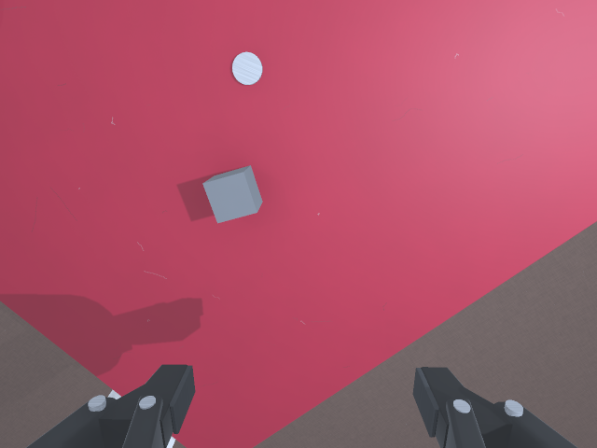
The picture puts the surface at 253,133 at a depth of 22.5 cm.
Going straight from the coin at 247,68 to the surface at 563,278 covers 123.4 cm.
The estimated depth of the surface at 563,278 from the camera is 106.0 cm.
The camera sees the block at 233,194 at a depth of 21.1 cm.
